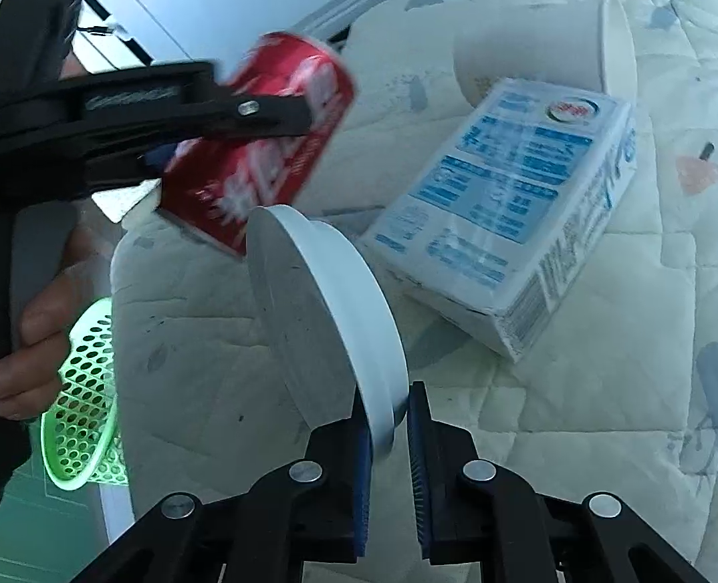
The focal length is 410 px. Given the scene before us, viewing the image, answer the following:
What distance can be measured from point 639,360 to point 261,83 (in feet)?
0.629

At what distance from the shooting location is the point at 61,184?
0.120 meters

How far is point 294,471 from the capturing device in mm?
77

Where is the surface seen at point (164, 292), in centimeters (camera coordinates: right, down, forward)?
(-14.7, 0.1, 28.7)

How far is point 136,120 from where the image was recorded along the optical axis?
0.334 ft

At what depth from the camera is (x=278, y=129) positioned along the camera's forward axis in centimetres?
15.7

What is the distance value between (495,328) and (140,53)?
0.474 metres

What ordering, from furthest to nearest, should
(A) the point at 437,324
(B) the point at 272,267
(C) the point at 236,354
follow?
(C) the point at 236,354
(A) the point at 437,324
(B) the point at 272,267

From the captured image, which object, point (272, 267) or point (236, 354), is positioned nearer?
point (272, 267)

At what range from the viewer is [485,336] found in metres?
0.137

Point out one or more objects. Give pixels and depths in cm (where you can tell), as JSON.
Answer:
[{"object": "green perforated basket", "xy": [85, 397], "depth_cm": 54.3}, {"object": "white bowl", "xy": [333, 330]}]

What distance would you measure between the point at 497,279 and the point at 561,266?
0.102ft

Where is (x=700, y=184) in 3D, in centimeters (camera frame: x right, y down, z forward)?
(15.0, -4.8, 13.1)

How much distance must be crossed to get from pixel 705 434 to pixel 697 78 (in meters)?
0.200

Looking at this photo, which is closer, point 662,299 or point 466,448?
point 466,448

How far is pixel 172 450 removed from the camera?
207 mm

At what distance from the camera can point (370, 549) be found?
0.438ft

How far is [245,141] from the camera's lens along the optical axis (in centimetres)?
16.0
